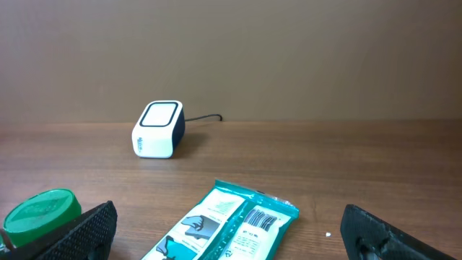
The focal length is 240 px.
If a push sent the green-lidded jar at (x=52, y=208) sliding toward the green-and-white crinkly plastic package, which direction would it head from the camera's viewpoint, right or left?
right
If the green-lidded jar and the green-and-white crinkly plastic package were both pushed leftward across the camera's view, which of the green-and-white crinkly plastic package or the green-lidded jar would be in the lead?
the green-lidded jar
